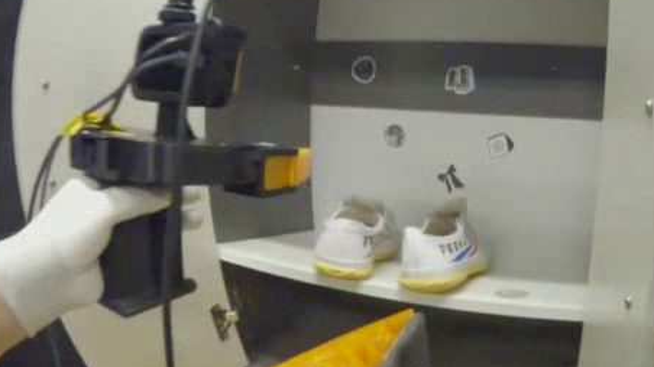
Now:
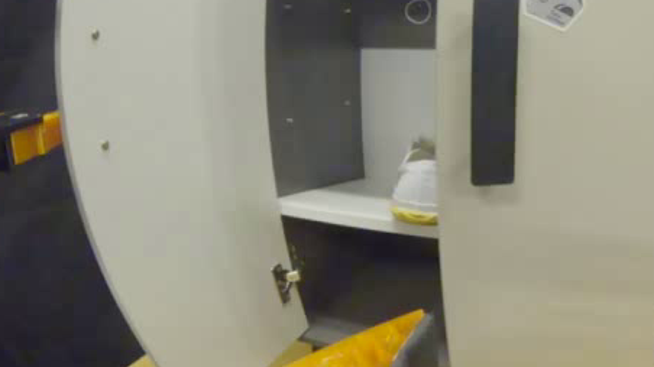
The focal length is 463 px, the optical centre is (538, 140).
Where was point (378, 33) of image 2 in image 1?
[326, 91]
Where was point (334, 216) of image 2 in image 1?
[268, 265]
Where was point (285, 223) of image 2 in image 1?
[224, 268]
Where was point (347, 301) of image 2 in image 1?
[284, 341]
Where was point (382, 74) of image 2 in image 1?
[329, 130]
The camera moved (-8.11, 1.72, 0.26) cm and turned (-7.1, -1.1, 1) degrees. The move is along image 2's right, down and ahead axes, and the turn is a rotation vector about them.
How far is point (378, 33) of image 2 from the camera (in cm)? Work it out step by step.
Same point in image 1: (326, 91)
Lens distortion: too large to triangulate
Estimated depth: about 70.5 cm
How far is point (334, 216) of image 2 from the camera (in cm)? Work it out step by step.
Same point in image 1: (268, 265)
Lens distortion: too large to triangulate
Estimated depth: about 49.6 cm
